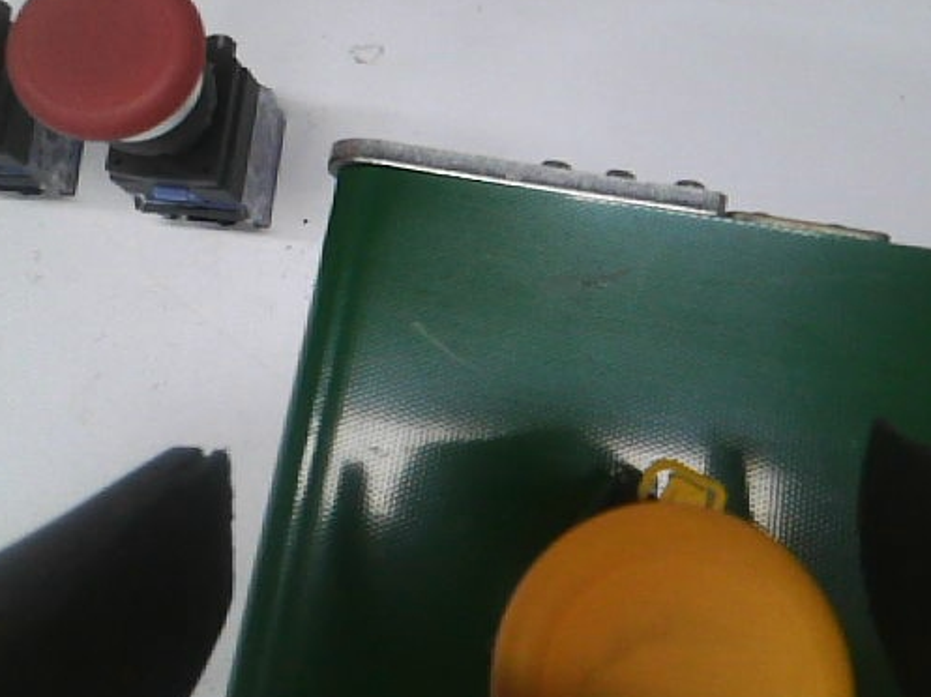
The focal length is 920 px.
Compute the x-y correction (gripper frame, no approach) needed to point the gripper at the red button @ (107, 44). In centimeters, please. 8.5 cm left; 5.4 cm up
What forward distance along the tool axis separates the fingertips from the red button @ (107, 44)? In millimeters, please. Roughly 93 mm
